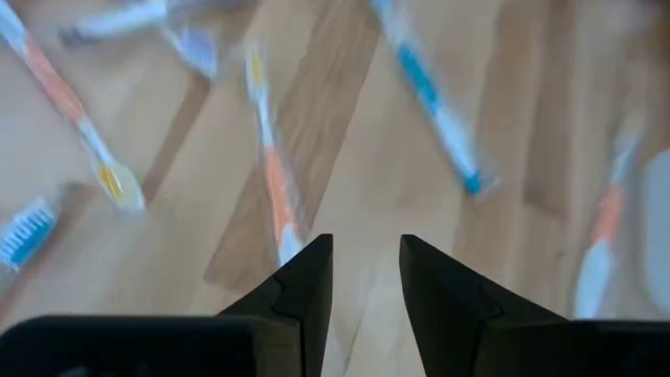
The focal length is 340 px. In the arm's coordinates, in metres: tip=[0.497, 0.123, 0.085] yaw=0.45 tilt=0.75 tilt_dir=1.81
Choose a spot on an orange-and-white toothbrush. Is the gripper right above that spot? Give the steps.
Orange-and-white toothbrush: pixel (277, 176)
Going straight down, the gripper lands at: (322, 280)
Offset right in the picture ≈ -0.029 m
Offset up in the picture ≈ 0.060 m
Picture right, in the arm's axes = (cos(yaw), sin(yaw)) = (cos(0.45), sin(0.45)) = (0.900, 0.435)
Picture up, in the arm's axes = (-sin(yaw), cos(yaw)) = (-0.435, 0.900)
Move = offset right × picture right + offset up × picture up = -0.029 × (0.900, 0.435) + 0.060 × (-0.435, 0.900) = (-0.052, 0.041) m
New position = tip + move = (0.497, 0.123) + (-0.052, 0.041) = (0.445, 0.164) m
Length of the move = √((-0.052)² + 0.041²) = 0.066 m
Lined up (within 0.02 m)? 0.066 ≥ 0.02, so no
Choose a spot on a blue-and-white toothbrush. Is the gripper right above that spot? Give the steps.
Blue-and-white toothbrush: pixel (452, 132)
Going straight down, the gripper lands at: (322, 280)
Offset right in the picture ≈ 0.087 m
Offset up in the picture ≈ 0.099 m
Picture right, in the arm's axes = (cos(yaw), sin(yaw)) = (cos(0.45), sin(0.45)) = (0.900, 0.435)
Picture up, in the arm's axes = (-sin(yaw), cos(yaw)) = (-0.435, 0.900)
Move = offset right × picture right + offset up × picture up = 0.087 × (0.900, 0.435) + 0.099 × (-0.435, 0.900) = (0.035, 0.127) m
New position = tip + move = (0.497, 0.123) + (0.035, 0.127) = (0.532, 0.250) m
Length of the move = √(0.035² + 0.127²) = 0.132 m
Lined up (within 0.02 m)? 0.132 ≥ 0.02, so no
